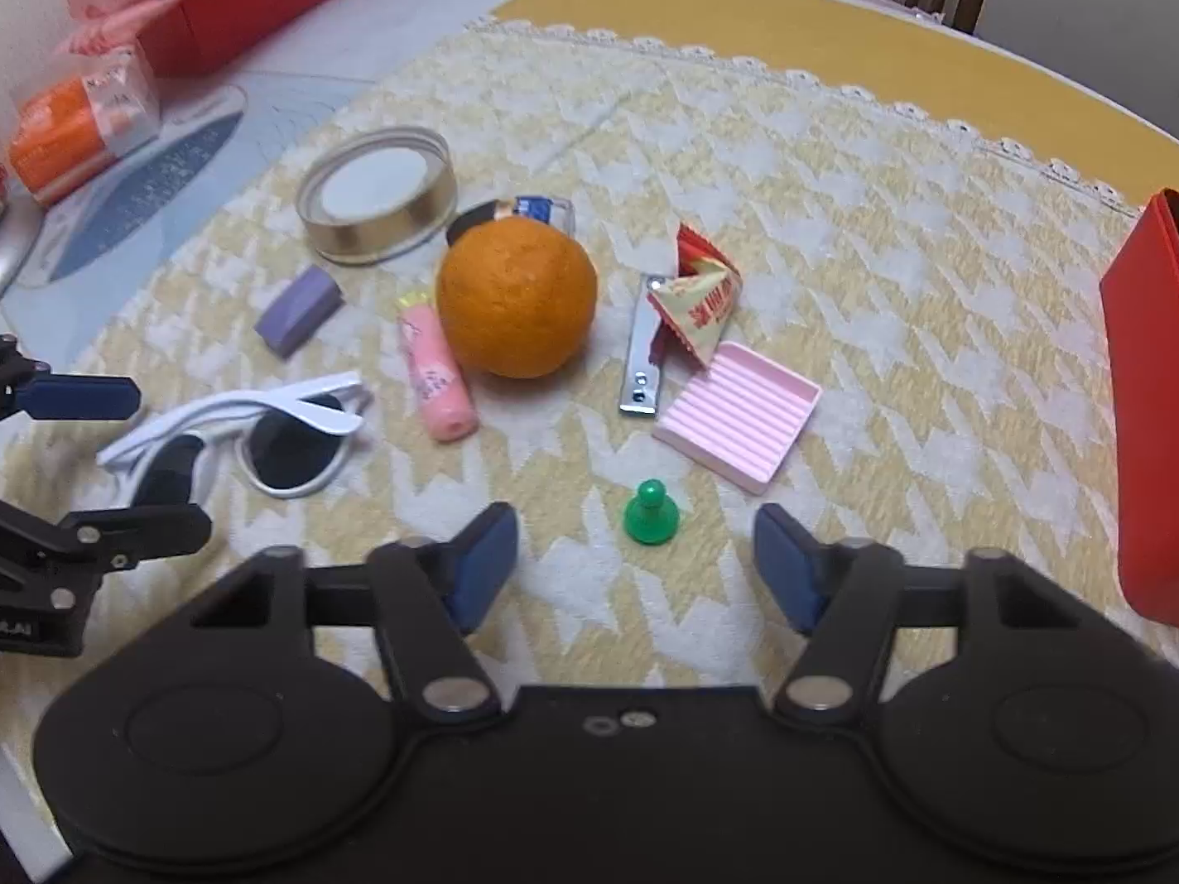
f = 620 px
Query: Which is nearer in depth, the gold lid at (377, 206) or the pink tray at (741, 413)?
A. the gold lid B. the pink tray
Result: B
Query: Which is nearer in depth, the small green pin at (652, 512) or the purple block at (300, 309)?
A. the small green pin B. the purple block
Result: A
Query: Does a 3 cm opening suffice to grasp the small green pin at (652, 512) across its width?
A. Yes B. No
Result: A
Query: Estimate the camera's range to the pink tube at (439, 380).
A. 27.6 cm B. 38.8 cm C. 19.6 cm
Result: C
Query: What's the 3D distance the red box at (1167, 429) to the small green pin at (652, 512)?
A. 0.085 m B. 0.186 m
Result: B
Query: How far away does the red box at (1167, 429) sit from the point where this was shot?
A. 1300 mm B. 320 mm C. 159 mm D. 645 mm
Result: C
